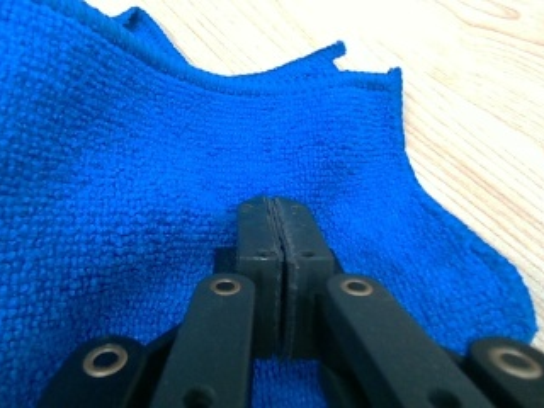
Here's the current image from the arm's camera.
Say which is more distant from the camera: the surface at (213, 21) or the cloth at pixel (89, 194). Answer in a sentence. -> The more distant is the surface at (213, 21).
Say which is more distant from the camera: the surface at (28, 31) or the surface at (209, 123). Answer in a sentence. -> The more distant is the surface at (209, 123).
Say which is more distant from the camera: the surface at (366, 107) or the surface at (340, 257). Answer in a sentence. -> The more distant is the surface at (366, 107).
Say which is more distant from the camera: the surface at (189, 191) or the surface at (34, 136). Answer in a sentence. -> The more distant is the surface at (189, 191).
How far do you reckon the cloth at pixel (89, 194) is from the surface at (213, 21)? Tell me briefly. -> Roughly 4 inches.
